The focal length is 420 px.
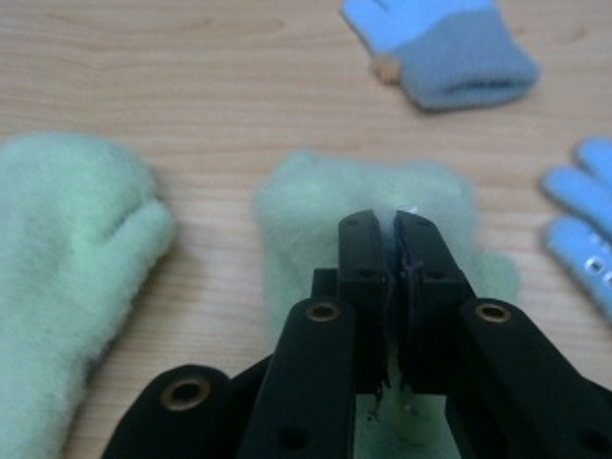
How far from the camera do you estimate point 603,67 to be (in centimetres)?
19.7

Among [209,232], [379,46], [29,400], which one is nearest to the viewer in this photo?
[29,400]

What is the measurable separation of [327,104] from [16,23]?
0.196m

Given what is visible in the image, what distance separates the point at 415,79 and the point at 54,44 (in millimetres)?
199

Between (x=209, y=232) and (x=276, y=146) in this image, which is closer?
(x=209, y=232)

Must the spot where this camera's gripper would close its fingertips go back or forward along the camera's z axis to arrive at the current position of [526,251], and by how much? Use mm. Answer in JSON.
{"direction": "forward", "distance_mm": 35}

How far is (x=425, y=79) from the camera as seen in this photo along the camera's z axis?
177 millimetres

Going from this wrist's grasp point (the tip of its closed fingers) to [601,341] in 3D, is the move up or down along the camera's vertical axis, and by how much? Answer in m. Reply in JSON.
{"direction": "down", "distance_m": 0.030}

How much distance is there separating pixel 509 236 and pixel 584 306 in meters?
0.034

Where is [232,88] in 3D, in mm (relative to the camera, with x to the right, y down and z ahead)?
(-36, -69, 208)

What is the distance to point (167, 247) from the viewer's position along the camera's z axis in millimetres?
147

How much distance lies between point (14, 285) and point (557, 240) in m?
0.174

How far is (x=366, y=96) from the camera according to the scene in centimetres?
19.8

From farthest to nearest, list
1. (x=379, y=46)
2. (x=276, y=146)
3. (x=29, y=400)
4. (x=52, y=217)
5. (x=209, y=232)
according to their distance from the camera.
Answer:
(x=379, y=46) > (x=276, y=146) > (x=209, y=232) > (x=52, y=217) > (x=29, y=400)

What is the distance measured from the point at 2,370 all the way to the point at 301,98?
152 millimetres

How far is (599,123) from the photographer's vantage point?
17.7cm

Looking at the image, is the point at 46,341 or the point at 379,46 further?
the point at 379,46

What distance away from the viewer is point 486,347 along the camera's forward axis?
0.188ft

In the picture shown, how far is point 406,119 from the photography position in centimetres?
18.8

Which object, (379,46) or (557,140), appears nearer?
(557,140)

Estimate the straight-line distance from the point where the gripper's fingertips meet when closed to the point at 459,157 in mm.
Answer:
86

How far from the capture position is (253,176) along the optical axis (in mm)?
176

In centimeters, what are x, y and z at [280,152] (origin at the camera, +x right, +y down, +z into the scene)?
(-1.1, -3.4, 18.2)

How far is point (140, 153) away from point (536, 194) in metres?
0.168

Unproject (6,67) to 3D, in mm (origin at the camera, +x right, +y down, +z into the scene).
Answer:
(-156, -85, 231)

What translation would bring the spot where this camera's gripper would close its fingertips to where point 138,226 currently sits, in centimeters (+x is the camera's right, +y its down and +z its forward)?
(-7.3, -0.7, 2.9)

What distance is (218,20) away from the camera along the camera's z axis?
0.799 feet
